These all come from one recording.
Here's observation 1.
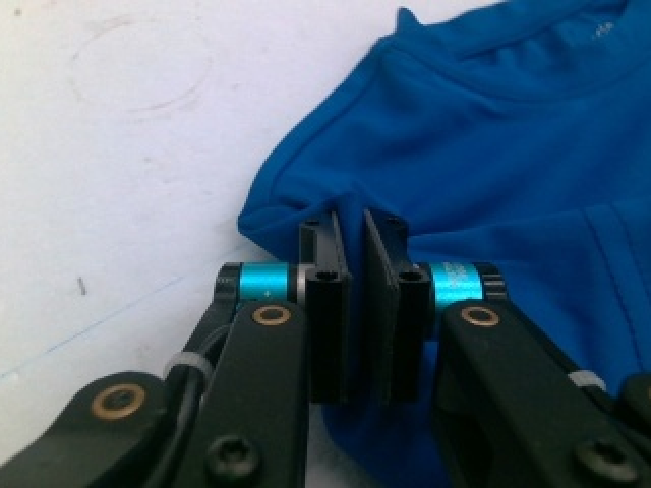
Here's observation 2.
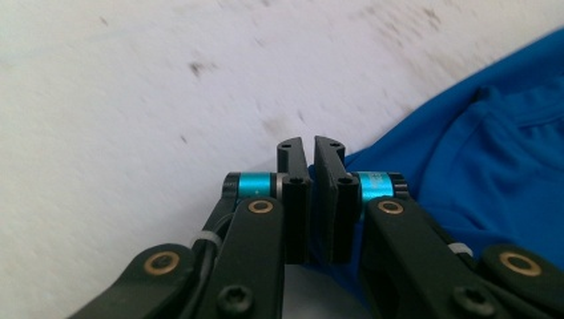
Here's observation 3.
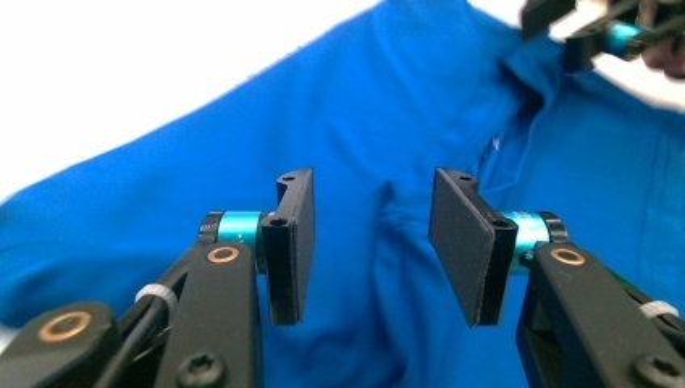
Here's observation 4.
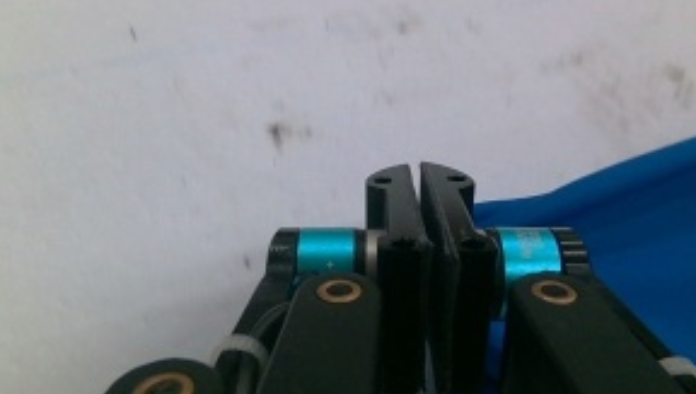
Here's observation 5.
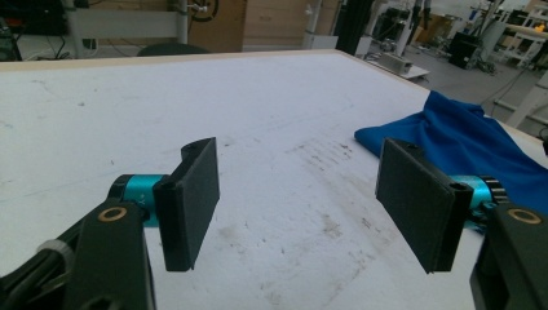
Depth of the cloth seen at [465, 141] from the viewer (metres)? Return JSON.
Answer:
{"answer_m": 0.344}
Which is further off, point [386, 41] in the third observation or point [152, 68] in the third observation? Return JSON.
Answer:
{"answer": "point [386, 41] in the third observation"}
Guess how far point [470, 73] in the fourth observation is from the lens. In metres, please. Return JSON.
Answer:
{"answer_m": 0.195}
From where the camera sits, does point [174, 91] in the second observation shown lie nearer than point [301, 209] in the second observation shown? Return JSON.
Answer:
{"answer": false}
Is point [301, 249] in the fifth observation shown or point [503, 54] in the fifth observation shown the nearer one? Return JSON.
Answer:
{"answer": "point [301, 249] in the fifth observation shown"}
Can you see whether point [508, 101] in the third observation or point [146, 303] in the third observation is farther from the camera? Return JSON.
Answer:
{"answer": "point [508, 101] in the third observation"}
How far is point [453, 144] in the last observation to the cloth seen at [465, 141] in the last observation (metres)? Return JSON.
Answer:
{"answer_m": 0.032}
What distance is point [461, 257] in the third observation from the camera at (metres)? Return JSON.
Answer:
{"answer_m": 0.091}
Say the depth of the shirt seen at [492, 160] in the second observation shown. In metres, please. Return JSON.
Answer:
{"answer_m": 0.129}
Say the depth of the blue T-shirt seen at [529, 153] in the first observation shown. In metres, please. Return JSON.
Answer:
{"answer_m": 0.125}
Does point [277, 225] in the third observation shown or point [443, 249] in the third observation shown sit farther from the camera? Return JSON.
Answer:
{"answer": "point [443, 249] in the third observation shown"}
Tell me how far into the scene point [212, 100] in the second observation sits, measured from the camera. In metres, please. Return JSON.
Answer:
{"answer_m": 0.138}
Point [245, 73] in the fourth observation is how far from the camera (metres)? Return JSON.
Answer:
{"answer_m": 0.169}
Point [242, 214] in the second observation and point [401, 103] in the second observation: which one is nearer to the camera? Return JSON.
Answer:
{"answer": "point [242, 214] in the second observation"}
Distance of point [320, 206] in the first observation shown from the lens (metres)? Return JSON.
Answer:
{"answer_m": 0.106}
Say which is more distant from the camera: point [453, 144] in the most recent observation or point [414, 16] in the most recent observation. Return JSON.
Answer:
{"answer": "point [414, 16] in the most recent observation"}
